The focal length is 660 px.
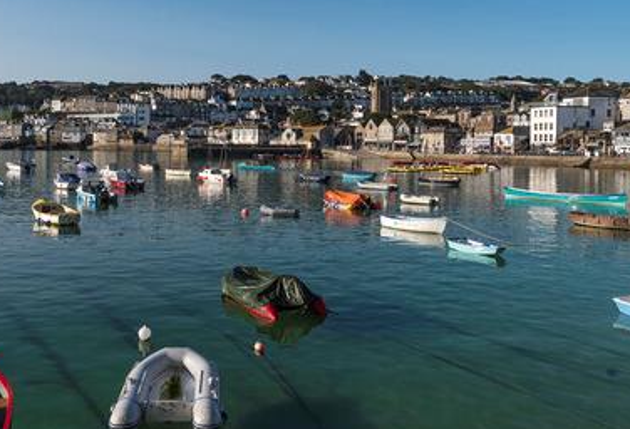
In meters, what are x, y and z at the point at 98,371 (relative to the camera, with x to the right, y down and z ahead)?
(-4.57, 3.29, 13.92)

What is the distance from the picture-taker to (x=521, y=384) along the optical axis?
1432cm

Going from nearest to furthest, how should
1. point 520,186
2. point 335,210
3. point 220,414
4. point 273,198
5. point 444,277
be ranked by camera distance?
1. point 220,414
2. point 444,277
3. point 335,210
4. point 273,198
5. point 520,186

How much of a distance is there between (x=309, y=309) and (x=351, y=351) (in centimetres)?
297

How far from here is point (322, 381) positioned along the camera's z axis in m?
14.1

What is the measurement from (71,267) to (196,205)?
910 inches

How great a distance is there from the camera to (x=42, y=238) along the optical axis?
30439 mm

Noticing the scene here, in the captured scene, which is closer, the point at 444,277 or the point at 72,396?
the point at 72,396

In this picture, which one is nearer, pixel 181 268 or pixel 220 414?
pixel 220 414

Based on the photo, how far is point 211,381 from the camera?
12151 millimetres

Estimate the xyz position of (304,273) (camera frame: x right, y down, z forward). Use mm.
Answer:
(-434, 2174, 24810)

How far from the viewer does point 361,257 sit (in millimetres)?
28390

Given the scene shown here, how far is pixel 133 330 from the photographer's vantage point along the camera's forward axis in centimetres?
1676

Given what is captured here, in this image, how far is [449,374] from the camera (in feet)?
48.2

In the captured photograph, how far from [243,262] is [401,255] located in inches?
272

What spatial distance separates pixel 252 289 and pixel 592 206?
122 ft

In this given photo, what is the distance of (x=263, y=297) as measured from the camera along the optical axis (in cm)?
1870

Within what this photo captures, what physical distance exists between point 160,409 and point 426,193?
5020 cm

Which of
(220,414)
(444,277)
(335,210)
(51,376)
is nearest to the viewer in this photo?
(220,414)

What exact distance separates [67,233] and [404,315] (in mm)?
19536

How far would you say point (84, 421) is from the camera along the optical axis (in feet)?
38.2

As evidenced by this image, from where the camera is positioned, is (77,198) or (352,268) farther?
(77,198)

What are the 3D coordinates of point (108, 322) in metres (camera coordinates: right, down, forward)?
(-5.46, 2.85, 17.35)
